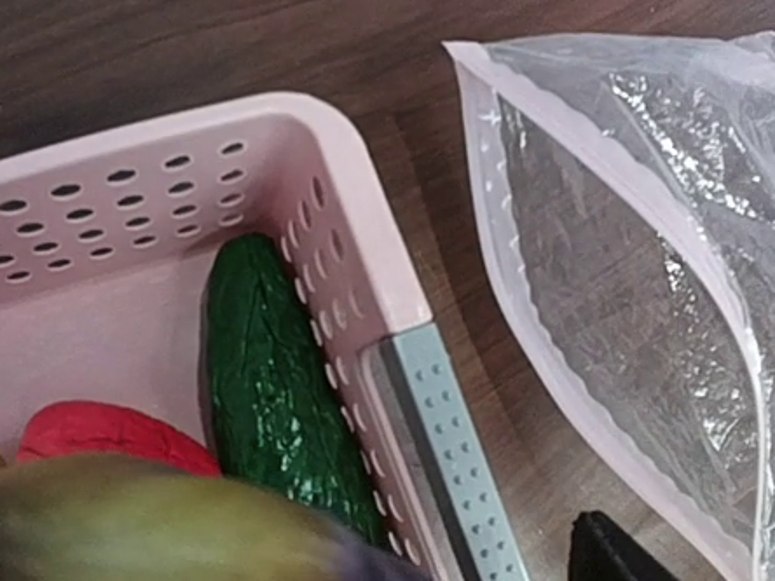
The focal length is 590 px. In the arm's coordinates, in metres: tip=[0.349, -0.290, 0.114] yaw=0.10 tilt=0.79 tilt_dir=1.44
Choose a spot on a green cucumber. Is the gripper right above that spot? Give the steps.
Green cucumber: at (287, 442)
Going straight down, the gripper lands at: (317, 507)
Gap right in the picture ≈ -0.009 m
Gap up in the picture ≈ 0.019 m
Picture right, in the arm's axes = (cos(yaw), sin(yaw)) = (cos(0.10), sin(0.10)) = (0.995, 0.100)
Picture up, in the arm's axes = (-sin(yaw), cos(yaw)) = (-0.100, 0.995)
Move = gap right × picture right + gap up × picture up = -0.009 × (0.995, 0.100) + 0.019 × (-0.100, 0.995) = (-0.011, 0.018) m
Target = tip + move = (0.349, -0.290) + (-0.011, 0.018) = (0.338, -0.272) m
Distance to move = √((-0.011)² + 0.018²) = 0.021 m
Lined up (within 0.02 m)? 0.021 ≥ 0.02, so no
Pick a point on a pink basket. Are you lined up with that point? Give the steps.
Pink basket: at (20, 285)
Going straight down, the gripper lands at: (317, 507)
Gap right in the picture ≈ -0.100 m
Gap up in the picture ≈ 0.062 m
Picture right, in the arm's axes = (cos(yaw), sin(yaw)) = (cos(0.10), sin(0.10)) = (0.995, 0.100)
Picture up, in the arm's axes = (-sin(yaw), cos(yaw)) = (-0.100, 0.995)
Move = gap right × picture right + gap up × picture up = -0.100 × (0.995, 0.100) + 0.062 × (-0.100, 0.995) = (-0.106, 0.052) m
Target = tip + move = (0.349, -0.290) + (-0.106, 0.052) = (0.243, -0.238) m
Distance to move = √((-0.106)² + 0.052²) = 0.118 m
Lined up (within 0.02 m)? 0.118 ≥ 0.02, so no
